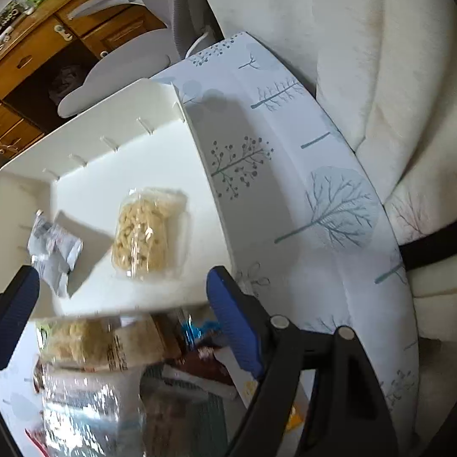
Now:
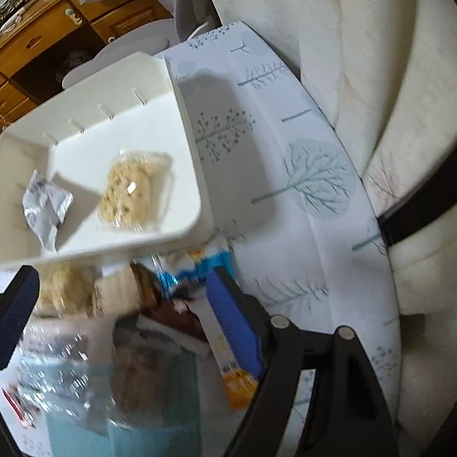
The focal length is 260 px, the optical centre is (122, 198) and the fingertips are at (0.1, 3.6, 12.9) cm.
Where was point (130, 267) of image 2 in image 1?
[150, 317]
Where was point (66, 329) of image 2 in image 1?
[88, 381]
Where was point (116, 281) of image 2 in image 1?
[136, 330]
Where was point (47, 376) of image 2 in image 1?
[73, 427]
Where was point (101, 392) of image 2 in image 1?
[131, 443]
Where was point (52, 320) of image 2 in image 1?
[72, 372]
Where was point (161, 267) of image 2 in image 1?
[185, 319]
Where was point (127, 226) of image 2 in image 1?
[145, 274]
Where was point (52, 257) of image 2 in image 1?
[65, 305]
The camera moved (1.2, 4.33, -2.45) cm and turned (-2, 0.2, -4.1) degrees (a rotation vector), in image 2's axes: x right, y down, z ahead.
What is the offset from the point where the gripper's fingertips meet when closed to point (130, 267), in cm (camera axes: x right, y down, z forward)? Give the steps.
Same point in image 1: (150, 317)
Lens distortion: too large to triangulate
Estimated depth ≈ 28.9 cm
Right of the camera ≈ 0.9 cm
Down from the camera ≈ 7.9 cm
Offset = (right, down, depth) − fingertips = (0.9, 7.9, 28.9) − (0.1, 3.6, 12.9) = (0.8, 4.3, 16.0) cm
Is that point where the fingertips would close? no
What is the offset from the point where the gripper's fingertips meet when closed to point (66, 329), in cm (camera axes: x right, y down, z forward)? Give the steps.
Same point in image 1: (88, 381)
Lens distortion: too large to triangulate
Estimated depth ≈ 25.4 cm
Right of the camera ≈ -6.2 cm
Down from the camera ≈ 14.3 cm
Offset = (right, down, depth) − fingertips = (-6.2, 14.3, 25.4) − (0.1, 3.6, 12.9) = (-6.3, 10.7, 12.5) cm
Is that point where the fingertips would close? no
